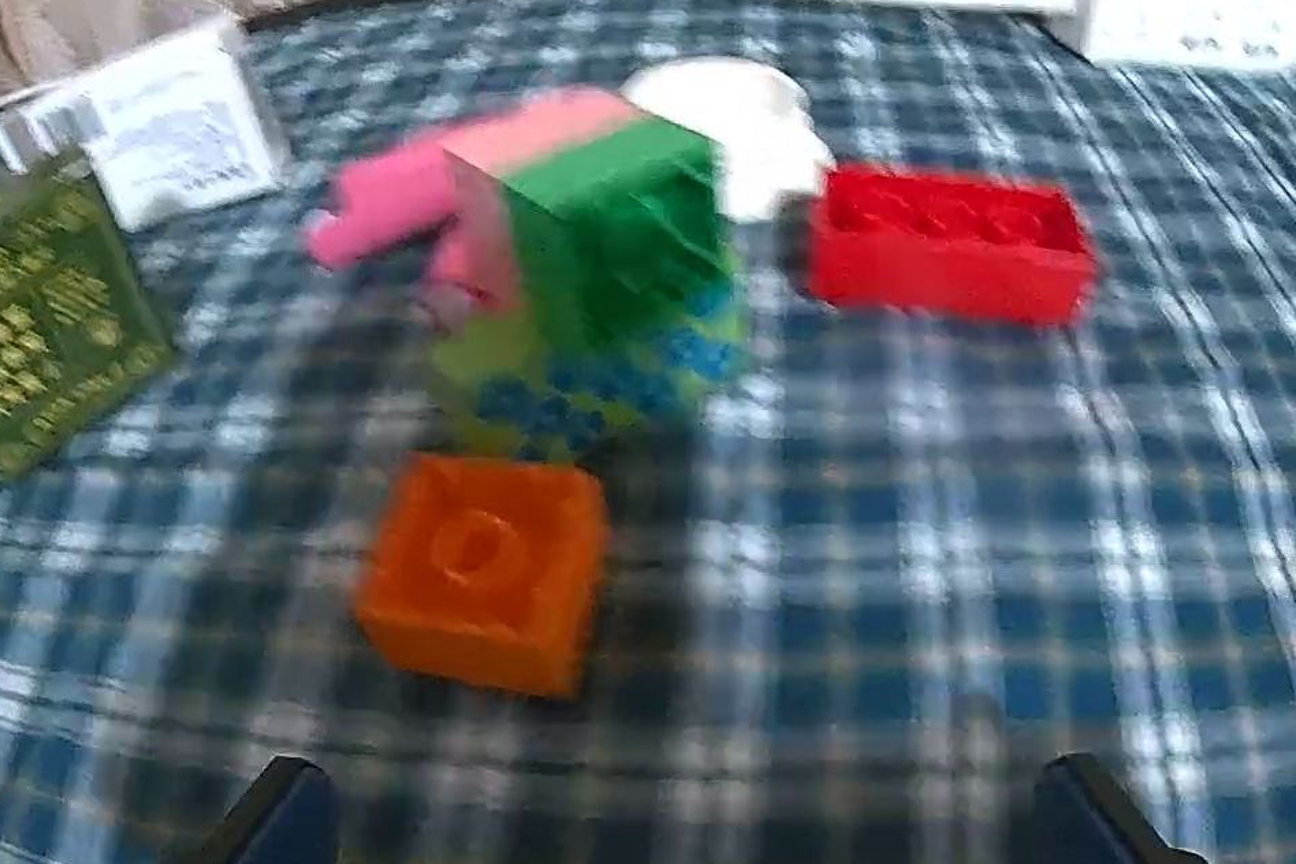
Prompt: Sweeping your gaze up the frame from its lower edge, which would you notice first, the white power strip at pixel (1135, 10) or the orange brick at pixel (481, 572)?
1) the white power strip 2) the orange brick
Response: 2)

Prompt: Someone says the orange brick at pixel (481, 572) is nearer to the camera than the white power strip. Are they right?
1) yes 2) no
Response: 1)

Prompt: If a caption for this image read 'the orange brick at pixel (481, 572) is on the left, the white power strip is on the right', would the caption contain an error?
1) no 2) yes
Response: 1)

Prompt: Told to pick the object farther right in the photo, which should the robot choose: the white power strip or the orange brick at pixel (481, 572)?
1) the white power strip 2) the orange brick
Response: 1)

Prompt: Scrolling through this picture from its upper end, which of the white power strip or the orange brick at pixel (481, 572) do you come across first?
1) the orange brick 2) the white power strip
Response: 2)

